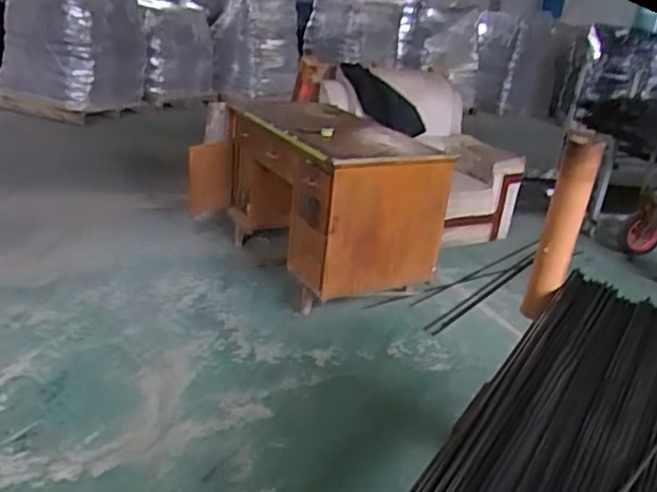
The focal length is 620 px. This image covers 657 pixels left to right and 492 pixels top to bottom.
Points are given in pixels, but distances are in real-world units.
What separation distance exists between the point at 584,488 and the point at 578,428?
0.157 m

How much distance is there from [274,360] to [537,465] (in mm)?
1519

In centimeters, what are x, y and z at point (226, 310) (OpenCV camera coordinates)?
(-45.1, 28.7, 275.0)

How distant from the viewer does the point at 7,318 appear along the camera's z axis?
2.443m

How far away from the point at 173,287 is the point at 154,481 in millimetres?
1194

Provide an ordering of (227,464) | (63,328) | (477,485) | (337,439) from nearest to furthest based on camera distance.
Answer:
(477,485)
(227,464)
(337,439)
(63,328)

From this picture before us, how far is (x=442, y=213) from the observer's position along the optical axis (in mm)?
2881

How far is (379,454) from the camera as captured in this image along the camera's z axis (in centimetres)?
201.9

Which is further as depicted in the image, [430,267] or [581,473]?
[430,267]

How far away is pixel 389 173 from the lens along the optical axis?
2684mm

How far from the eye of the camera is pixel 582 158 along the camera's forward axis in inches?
64.36

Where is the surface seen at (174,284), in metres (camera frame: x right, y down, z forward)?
(-0.706, 0.177, 2.855)

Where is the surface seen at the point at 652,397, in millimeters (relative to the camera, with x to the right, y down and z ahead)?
(668, 313, 1283)

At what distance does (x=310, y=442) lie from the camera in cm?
201.5

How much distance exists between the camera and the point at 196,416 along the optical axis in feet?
6.775

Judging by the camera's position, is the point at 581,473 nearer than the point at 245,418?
Yes

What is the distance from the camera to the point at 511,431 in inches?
44.65

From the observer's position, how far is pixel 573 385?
4.175 feet

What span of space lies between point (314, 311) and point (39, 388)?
1.179 meters

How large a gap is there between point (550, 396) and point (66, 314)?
1.951 meters

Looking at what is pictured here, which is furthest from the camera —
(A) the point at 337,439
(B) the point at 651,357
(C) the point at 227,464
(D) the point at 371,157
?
(D) the point at 371,157

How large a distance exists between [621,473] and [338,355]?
5.021ft

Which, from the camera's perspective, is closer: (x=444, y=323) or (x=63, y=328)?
(x=63, y=328)
